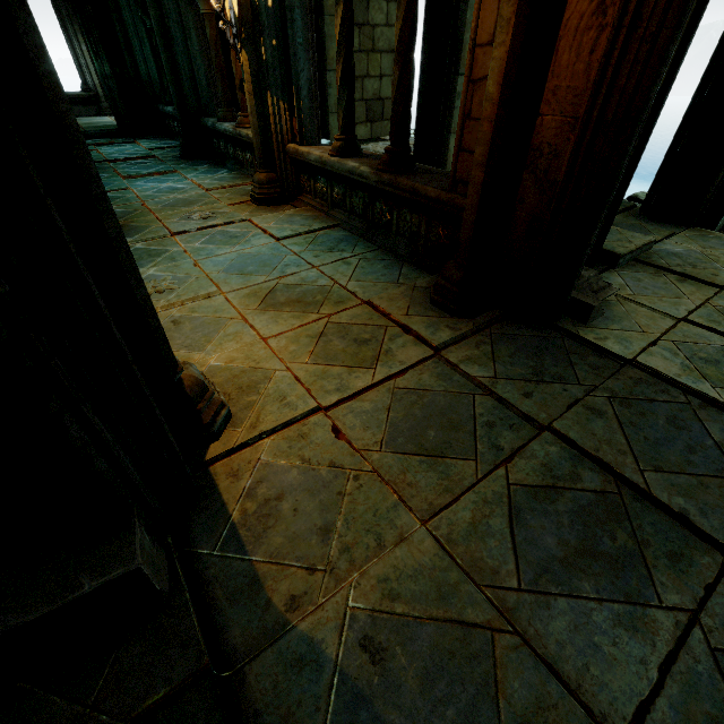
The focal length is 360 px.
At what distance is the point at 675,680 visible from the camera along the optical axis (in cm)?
128

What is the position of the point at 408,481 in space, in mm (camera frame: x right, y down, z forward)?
(249, 634, 1924)

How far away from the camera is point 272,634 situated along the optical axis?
1385 mm

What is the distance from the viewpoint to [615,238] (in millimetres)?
3982

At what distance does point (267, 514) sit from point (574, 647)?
1.35m

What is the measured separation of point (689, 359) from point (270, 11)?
18.5 feet

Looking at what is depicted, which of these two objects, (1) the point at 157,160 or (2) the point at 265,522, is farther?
(1) the point at 157,160

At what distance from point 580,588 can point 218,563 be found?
1.54m

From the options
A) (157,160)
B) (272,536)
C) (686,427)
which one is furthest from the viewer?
(157,160)

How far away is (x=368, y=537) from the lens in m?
1.67

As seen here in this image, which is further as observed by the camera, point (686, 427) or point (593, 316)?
point (593, 316)

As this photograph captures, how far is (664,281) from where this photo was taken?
3.52m

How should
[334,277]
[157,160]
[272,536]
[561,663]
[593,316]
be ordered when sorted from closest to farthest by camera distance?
[561,663]
[272,536]
[593,316]
[334,277]
[157,160]

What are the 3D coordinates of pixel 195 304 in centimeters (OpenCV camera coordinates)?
(-150, -52, 326)

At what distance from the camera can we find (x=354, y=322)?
120 inches

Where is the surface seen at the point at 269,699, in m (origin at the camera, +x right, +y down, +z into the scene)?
(-0.31, 1.13, 1.21)

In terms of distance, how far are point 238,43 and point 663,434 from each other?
6.01 meters

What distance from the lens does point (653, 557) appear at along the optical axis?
1.60m

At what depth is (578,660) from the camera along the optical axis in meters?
1.33

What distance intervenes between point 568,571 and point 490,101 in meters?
2.64

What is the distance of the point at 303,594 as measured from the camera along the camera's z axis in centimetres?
149

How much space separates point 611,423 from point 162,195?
6.85m

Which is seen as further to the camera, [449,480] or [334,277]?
[334,277]
